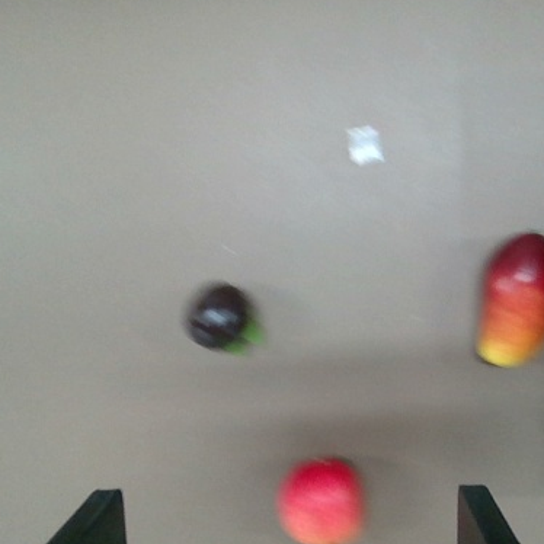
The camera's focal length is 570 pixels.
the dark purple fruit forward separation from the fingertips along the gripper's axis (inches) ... 13
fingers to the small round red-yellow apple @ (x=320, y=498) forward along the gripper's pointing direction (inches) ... 13
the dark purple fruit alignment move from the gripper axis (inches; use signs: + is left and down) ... 3, 0
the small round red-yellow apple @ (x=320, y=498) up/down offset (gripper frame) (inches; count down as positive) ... 6
